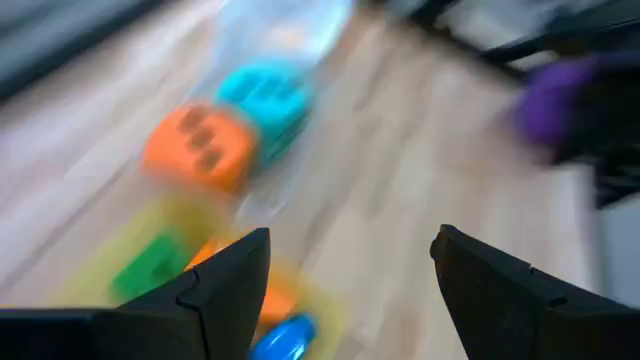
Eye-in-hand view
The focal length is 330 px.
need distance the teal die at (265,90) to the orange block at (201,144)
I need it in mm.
86 millimetres

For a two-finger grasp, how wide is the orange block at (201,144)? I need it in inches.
3.2 inches

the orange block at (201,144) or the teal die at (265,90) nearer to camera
The orange block

